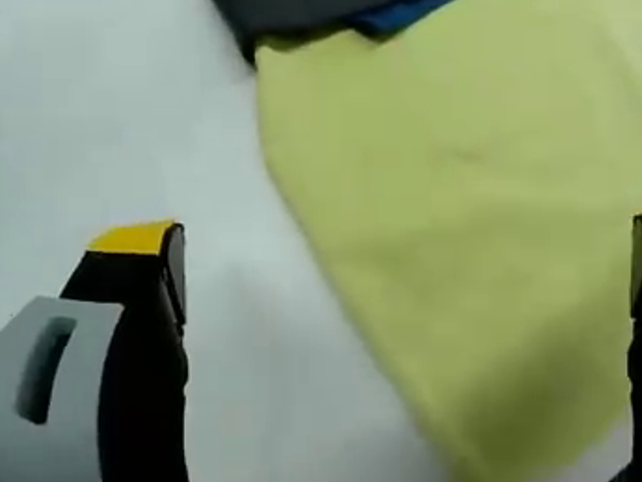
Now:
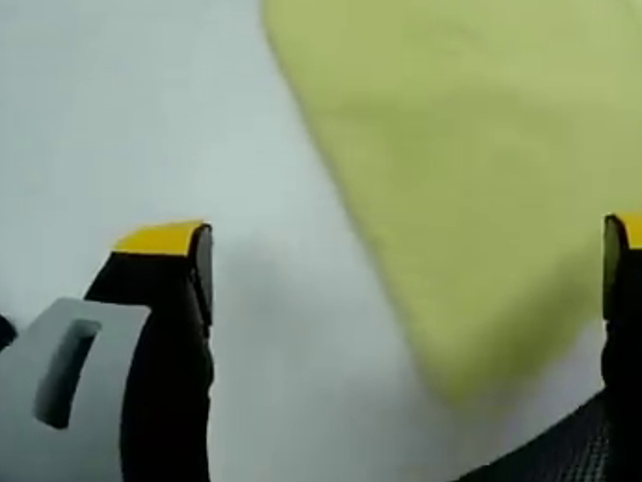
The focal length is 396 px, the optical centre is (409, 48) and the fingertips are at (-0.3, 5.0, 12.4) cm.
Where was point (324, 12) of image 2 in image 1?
[325, 142]
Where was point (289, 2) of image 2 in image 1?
[287, 132]
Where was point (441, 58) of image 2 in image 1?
[449, 186]
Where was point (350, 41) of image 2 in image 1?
[354, 175]
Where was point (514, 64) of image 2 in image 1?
[523, 182]
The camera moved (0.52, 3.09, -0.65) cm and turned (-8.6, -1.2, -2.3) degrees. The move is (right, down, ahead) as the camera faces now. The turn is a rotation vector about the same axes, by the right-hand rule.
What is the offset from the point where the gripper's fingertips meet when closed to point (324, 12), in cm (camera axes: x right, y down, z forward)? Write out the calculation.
Same point in image 1: (325, 142)
Lens distortion: small
Corrected for the turn = (325, 142) rotated by (8.6, 1.2, 2.3) degrees = (333, 78)
Disparity in y = 78 - 12 = 66 px
Pixels from centre = 78 - 48 = 30 px
Depth = (focal length · move down - pixels from centre · move ahead) / disparity = (396 · 3.09 - 30 · (-0.65)) / 66 = (1223.64 - (-19.5)) / 66 = 1243.14 / 66 = 18.8 cm
Right of the camera = (x - centre x) · depth / focal length = (324 - 409) · 18.8 / 396 = -4.0 cm
Down from the camera = (y - centre y) · depth / focal length = (12 - 48) · 18.8 / 396 = -1.7 cm
Offset = (right, down, depth) - fingertips = (-4.0, -1.7, 18.8) - (-0.3, 5.0, 12.4) = (-3.7, -6.7, 6.4) cm
If I closed now, would that point be between the fingertips? no
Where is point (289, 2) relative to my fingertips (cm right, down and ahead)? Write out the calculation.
Same point in image 1: (287, 132)
Lens distortion: too large to triangulate
Depth ≈ 18.0 cm
Right of the camera ≈ -5.7 cm
Down from the camera ≈ -2.2 cm
Offset = (right, down, depth) - fingertips = (-5.7, -2.2, 18.0) - (-0.3, 5.0, 12.4) = (-5.4, -7.2, 5.6) cm
If I closed now, would that point be between the fingertips? no
